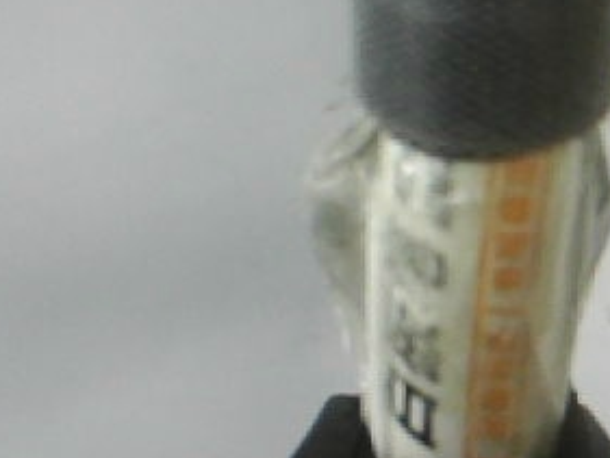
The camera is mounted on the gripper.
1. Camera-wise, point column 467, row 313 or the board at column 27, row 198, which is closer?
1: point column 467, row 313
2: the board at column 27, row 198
1
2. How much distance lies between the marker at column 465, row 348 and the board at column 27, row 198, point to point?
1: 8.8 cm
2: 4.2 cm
1
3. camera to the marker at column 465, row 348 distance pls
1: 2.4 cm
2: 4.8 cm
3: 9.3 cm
3
